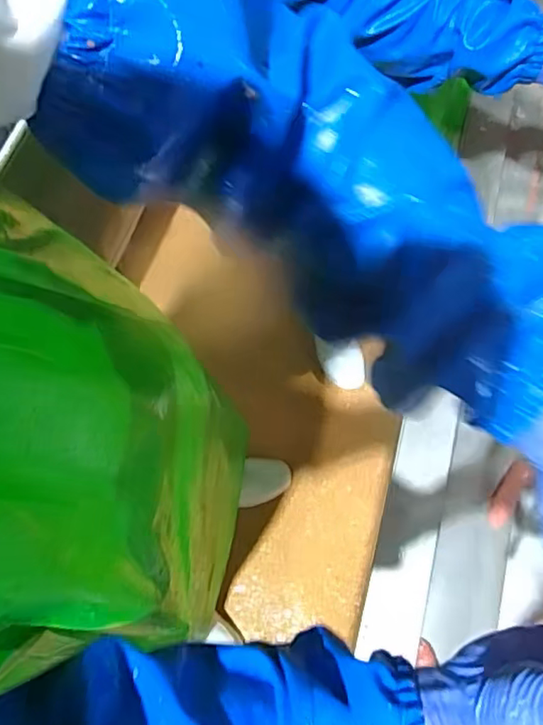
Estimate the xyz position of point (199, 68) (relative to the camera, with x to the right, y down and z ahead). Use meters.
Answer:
(-0.024, -0.103, 0.195)

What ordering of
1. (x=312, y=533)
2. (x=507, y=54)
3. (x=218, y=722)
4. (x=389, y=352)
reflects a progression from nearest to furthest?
(x=389, y=352)
(x=218, y=722)
(x=507, y=54)
(x=312, y=533)

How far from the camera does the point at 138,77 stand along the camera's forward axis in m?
0.200

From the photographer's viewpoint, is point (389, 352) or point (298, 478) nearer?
point (389, 352)

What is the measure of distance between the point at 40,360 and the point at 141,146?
0.111 meters

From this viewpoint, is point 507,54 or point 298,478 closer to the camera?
point 507,54

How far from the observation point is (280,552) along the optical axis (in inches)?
52.85

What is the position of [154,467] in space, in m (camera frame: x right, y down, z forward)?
(-0.079, 0.071, 0.413)

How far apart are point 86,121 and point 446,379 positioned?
178 millimetres

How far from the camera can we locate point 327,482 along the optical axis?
1383 millimetres

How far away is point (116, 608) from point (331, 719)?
0.138 m

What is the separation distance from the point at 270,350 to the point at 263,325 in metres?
0.064

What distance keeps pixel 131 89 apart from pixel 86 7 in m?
0.029

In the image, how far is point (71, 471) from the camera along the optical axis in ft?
0.970

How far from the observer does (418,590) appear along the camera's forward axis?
69.9 cm

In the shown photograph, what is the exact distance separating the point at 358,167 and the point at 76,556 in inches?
9.18

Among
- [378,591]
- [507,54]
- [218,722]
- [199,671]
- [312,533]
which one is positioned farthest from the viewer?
[312,533]

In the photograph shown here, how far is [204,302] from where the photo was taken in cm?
141.8

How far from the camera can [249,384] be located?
1.453 metres

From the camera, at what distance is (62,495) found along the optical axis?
0.287 meters

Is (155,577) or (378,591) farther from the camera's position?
(378,591)

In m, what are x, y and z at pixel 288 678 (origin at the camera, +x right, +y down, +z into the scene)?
(0.013, 0.182, 0.345)

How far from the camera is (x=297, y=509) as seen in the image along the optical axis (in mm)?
1379
